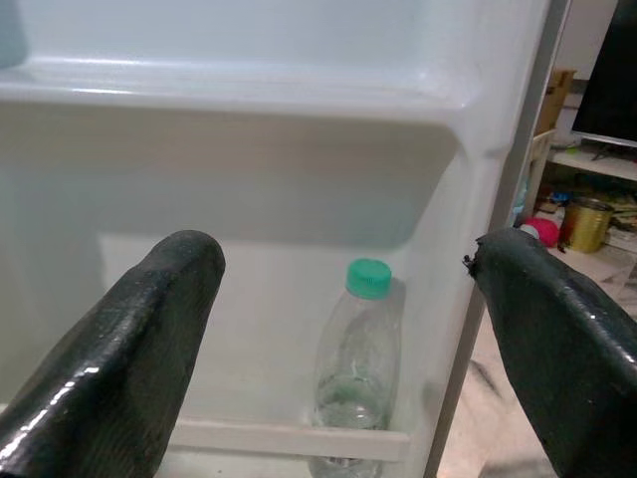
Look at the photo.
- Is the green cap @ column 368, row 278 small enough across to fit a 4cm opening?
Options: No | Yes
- Yes
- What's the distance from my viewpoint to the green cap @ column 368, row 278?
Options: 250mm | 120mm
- 250mm
